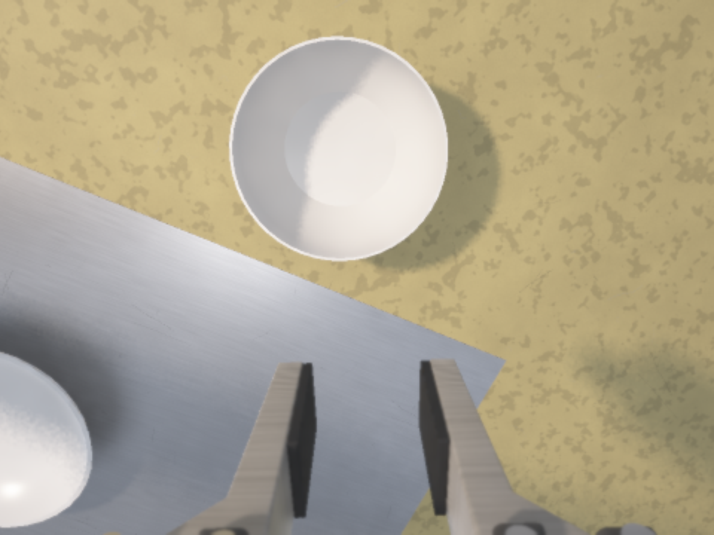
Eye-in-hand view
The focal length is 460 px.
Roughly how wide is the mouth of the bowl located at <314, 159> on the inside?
about 98mm
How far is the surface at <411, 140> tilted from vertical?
about 43°
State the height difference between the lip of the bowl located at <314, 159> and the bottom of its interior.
about 37mm
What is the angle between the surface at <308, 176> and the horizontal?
about 0°
